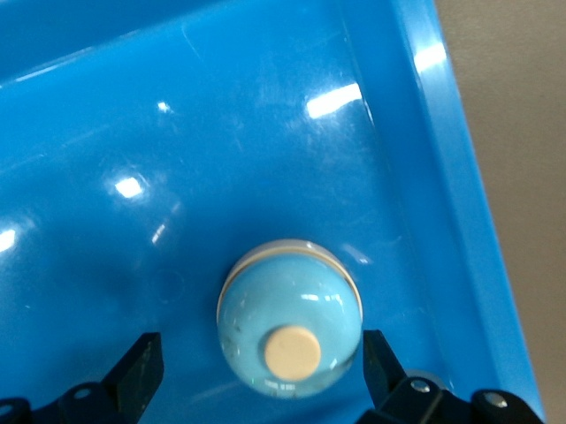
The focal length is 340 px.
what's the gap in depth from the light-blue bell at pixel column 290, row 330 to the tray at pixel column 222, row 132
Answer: about 2.6 centimetres
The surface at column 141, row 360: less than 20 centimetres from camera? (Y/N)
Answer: Y
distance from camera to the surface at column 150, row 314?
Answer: about 16.2 centimetres
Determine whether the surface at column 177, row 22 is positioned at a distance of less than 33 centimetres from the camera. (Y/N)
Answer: Y
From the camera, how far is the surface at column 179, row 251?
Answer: about 15.8 centimetres
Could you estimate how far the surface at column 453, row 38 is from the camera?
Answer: about 15.1 centimetres
